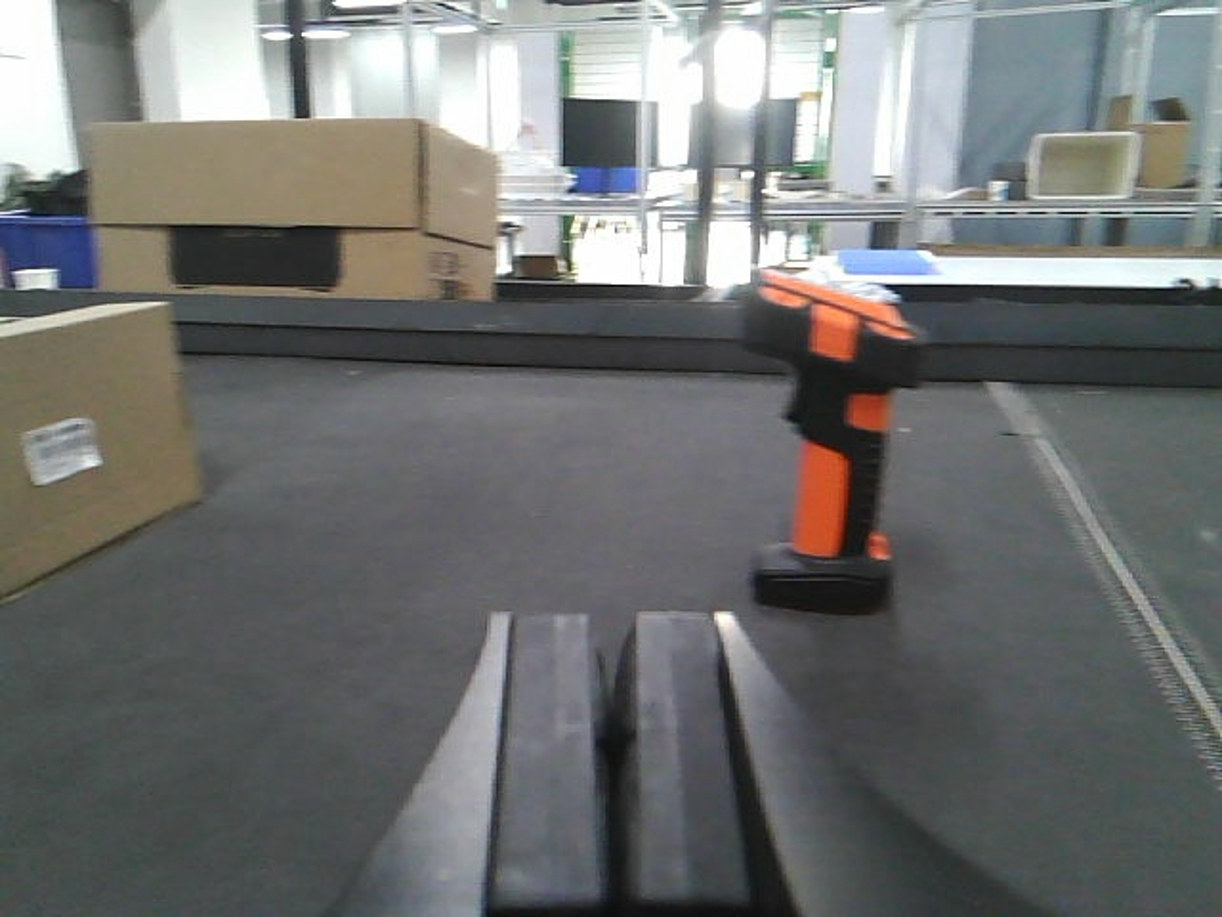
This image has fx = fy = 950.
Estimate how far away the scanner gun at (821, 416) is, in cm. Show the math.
True size ~ 17.3 cm
Edge pixels: (794, 607), (841, 282)
Size in the image = sqrt((841 - 794)**2 + (607 - 282)**2) = 328 px
Depth = focal length * true size / size in the image = 950 * 17.3 / 328 = 50.1 cm
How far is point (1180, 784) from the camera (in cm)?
37.2
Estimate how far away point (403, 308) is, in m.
1.146
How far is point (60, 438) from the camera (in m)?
0.592
